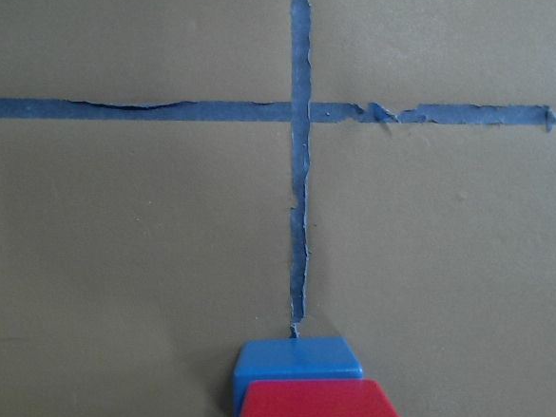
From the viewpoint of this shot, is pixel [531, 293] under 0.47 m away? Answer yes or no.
Yes.
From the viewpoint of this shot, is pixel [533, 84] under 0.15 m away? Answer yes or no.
No.
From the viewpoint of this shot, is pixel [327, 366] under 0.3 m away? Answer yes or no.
Yes.
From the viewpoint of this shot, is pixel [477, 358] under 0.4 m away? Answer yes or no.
Yes.
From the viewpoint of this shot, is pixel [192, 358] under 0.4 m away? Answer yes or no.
Yes.
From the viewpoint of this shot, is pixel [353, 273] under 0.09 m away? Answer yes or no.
No.
